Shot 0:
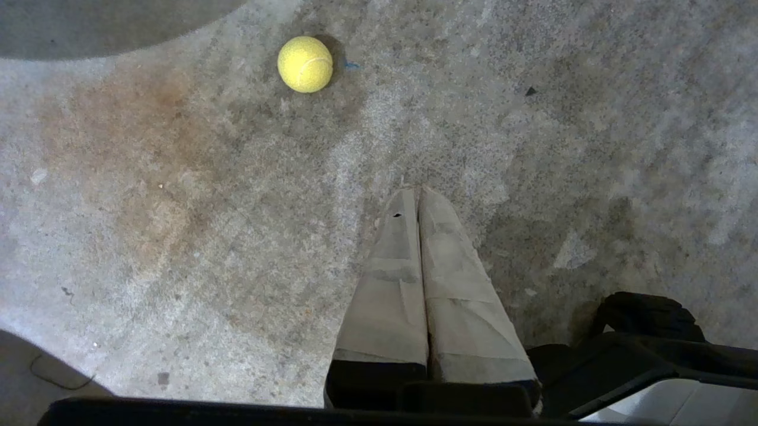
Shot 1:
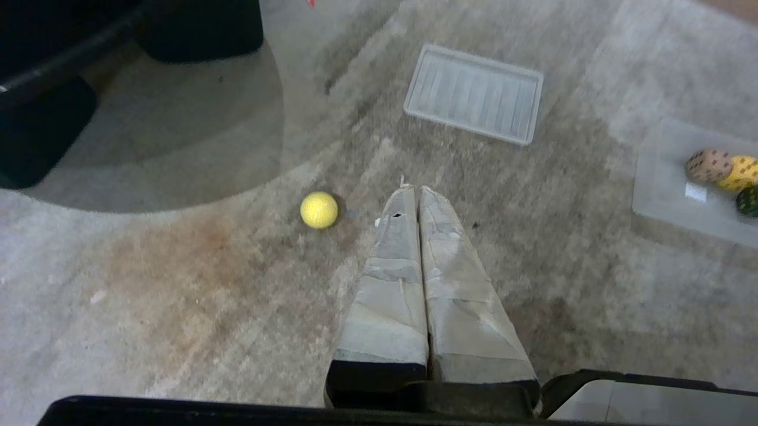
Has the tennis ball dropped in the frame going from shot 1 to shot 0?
no
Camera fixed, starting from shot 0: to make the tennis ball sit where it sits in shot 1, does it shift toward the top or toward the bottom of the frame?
toward the bottom
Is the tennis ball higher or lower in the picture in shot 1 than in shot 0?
lower
